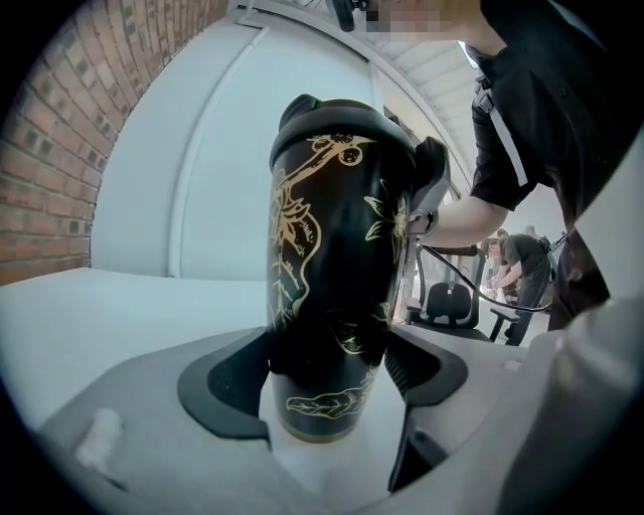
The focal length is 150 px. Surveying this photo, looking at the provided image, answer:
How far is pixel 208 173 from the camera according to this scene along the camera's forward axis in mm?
431

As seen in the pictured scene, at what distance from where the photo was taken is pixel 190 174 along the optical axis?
1.295ft

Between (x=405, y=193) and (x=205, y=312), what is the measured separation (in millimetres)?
467

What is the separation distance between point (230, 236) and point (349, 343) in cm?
55.4

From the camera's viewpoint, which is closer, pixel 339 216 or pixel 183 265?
pixel 339 216

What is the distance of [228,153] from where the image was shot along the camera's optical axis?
0.46 meters

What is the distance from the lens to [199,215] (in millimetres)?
431

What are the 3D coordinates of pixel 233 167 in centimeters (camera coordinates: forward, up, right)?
(47.4, 31.8, -33.8)

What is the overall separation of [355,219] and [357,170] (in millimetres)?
25

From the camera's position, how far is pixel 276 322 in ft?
0.28

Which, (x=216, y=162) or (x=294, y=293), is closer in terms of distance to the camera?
(x=294, y=293)

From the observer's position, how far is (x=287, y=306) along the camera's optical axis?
0.08 metres

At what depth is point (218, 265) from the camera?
1.563 ft

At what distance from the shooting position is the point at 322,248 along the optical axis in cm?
7.2

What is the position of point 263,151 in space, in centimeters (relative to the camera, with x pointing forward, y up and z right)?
(52.0, 40.7, -24.7)

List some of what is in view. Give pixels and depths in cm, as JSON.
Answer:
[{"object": "bottle", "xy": [332, 291], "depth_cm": 7.3}]

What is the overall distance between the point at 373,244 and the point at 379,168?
4.0cm
